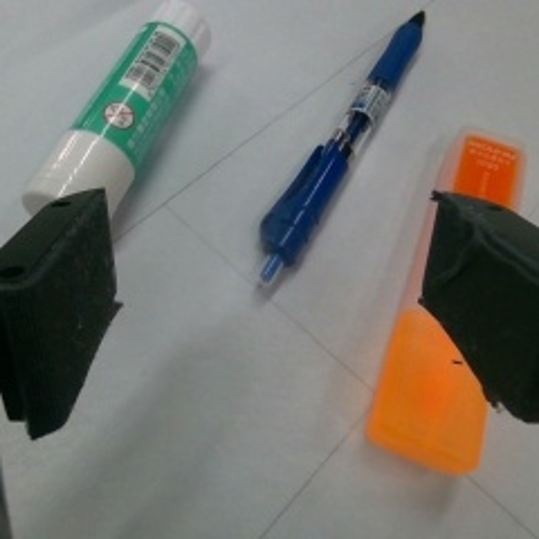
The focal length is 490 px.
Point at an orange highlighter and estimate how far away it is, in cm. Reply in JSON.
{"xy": [427, 412], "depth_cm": 12.1}
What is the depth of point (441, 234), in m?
0.10
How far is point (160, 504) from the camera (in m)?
0.12
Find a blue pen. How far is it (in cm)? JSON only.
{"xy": [288, 223], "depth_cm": 15.4}
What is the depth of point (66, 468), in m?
0.13
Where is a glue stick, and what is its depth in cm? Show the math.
Position in the image: (93, 162)
Edges: (93, 96), (154, 139)
Span in the image = sqrt((154 - 93)^2 + (139 - 96)^2) = 75 px
True span ≈ 2.3 cm
Depth = focal length * true span / span in the image = 490 * 2.3 / 75 = 15.0 cm
